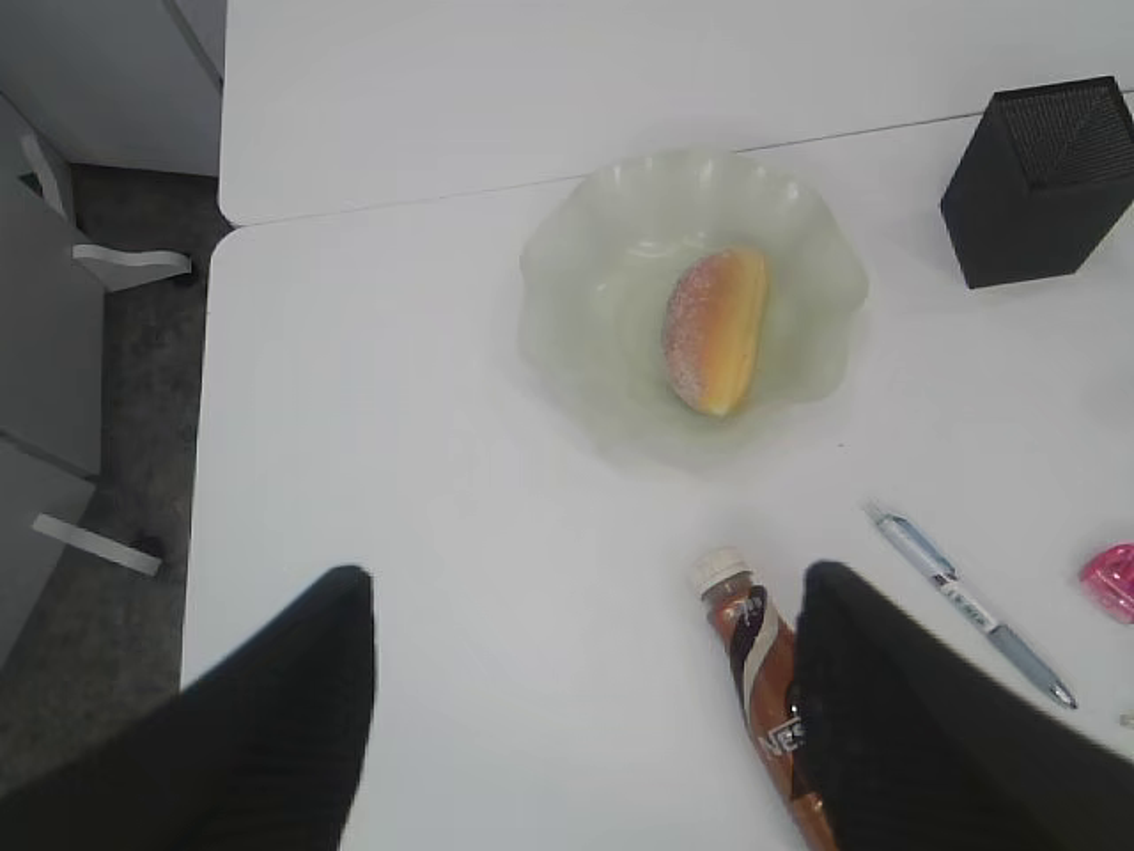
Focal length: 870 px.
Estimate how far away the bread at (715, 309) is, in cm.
57.1
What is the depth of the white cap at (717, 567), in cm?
51.3
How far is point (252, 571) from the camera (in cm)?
56.6
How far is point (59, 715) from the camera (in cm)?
130.2
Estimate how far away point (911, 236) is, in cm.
61.3
